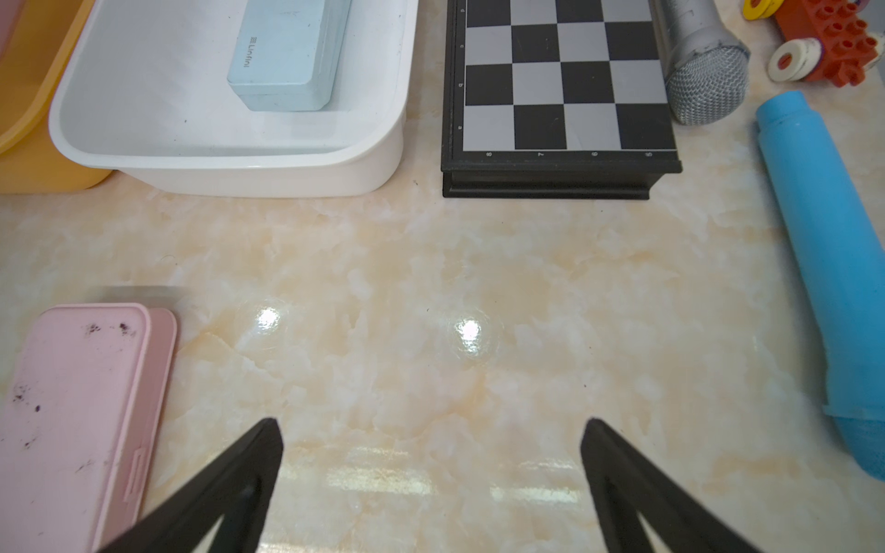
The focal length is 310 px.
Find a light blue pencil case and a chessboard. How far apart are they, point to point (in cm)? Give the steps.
Light blue pencil case: at (281, 75), depth ≈ 22.4 cm
Chessboard: at (557, 125), depth ≈ 22.1 cm
Offset in the image plane ≈ 20.2 cm
Depth offset = 22.4 - 22.1 = 0.3 cm
Total distance = sqrt(offset in the image plane^2 + depth offset^2) = sqrt(20.2^2 + 0.3^2) = 20.2 cm
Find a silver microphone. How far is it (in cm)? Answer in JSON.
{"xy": [705, 56], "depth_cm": 21.9}
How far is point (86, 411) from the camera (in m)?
0.197
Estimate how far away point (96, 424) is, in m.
0.195
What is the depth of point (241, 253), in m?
0.255
